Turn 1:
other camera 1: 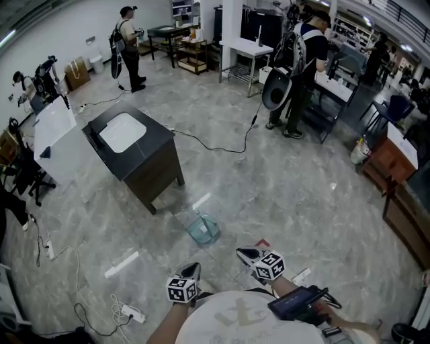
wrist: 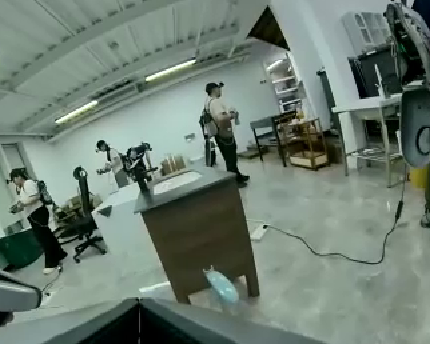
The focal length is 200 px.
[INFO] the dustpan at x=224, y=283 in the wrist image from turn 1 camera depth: 0.36 meters.
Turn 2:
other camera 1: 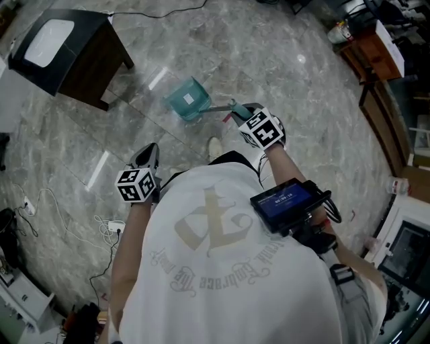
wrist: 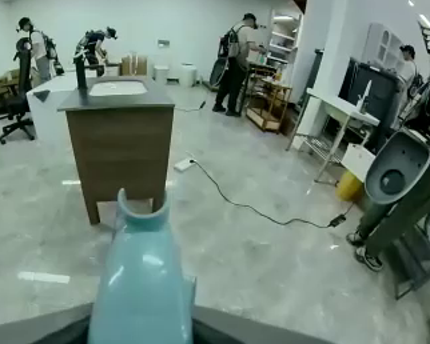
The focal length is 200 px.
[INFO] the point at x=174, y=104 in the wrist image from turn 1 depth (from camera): 4.78 meters.
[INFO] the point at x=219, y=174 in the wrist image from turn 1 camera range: 1.02 meters.
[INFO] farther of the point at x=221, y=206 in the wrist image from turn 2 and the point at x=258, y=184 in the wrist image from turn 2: The point at x=258, y=184 in the wrist image from turn 2.
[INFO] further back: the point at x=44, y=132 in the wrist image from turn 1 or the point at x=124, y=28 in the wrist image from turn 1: The point at x=44, y=132 in the wrist image from turn 1.
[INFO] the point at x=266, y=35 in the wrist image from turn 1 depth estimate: 4.39 meters.
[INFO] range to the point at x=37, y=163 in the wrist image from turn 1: 3.71 meters.
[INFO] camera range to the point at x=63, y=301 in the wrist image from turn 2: 0.64 meters.
